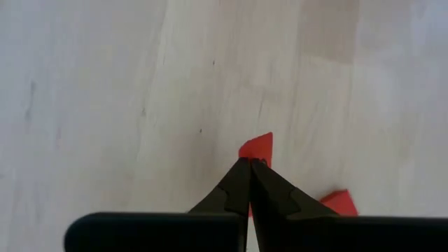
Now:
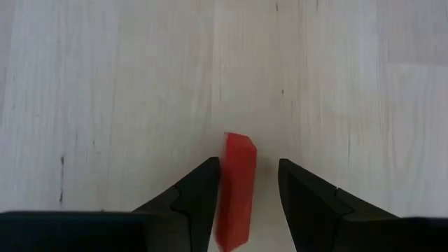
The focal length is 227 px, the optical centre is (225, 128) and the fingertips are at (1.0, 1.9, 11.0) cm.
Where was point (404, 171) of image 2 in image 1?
[302, 138]
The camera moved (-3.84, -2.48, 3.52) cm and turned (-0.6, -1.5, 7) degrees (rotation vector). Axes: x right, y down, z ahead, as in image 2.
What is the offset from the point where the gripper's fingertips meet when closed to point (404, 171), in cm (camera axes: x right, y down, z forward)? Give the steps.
Same point in image 1: (302, 138)
Lens distortion: small
Without the rotation = (302, 138) rotated by (0.6, 1.5, -7) degrees = (309, 126)
Shift in x = 309 - 404 = -95 px
Pixels from centre = 309 - 225 = 84 px
Depth = (focal length * move right - pixels from centre * move ahead) / shift = (227 * (-3.84) - 84 * 3.52) / (-95) = (-871.68 - 295.68) / (-95) = -1167.36 / (-95) = 12.3 cm
Right of the camera = (x - centre x) * depth / focal length = (404 - 225) * 12.3 / 227 = 9.7 cm
Down from the camera = (y - centre y) * depth / focal length = (171 - 128) * 12.3 / 227 = 2.3 cm
From the fingertips = (right, down, depth) - fingertips = (9.7, 2.3, 12.3) - (1.0, 1.9, 11.0) = (8.7, 0.4, 1.3) cm
Is that point where the fingertips would close? no
